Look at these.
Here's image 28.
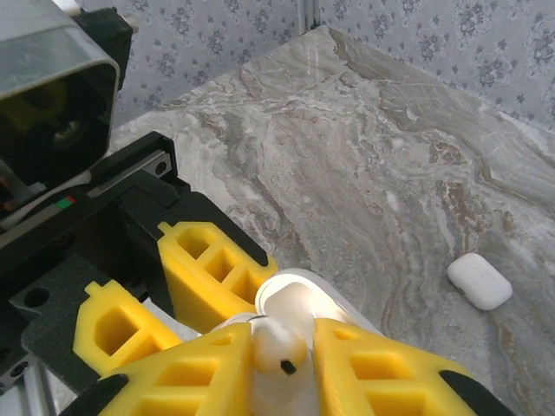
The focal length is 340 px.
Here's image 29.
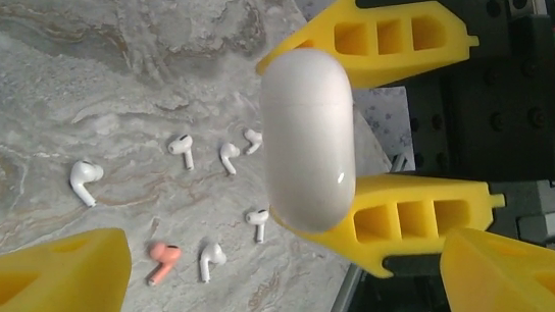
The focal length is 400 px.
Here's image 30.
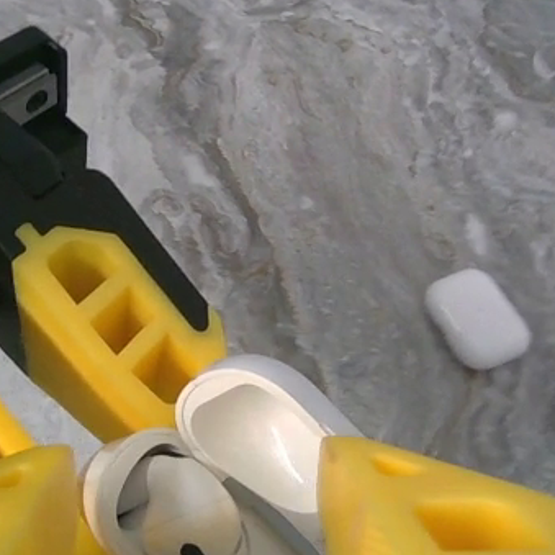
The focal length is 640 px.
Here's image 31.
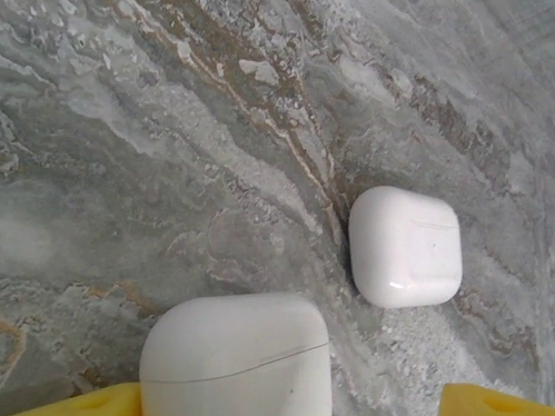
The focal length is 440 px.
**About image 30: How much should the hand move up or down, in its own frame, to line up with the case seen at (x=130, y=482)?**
down: 0.006 metres

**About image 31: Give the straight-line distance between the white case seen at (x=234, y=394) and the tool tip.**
0.013 metres

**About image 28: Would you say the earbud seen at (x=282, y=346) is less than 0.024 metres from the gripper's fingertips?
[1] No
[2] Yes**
2

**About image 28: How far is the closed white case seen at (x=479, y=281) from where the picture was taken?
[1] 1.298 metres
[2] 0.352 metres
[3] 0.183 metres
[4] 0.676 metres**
2

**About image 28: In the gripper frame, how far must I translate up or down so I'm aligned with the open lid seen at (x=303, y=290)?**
up: 0.010 metres

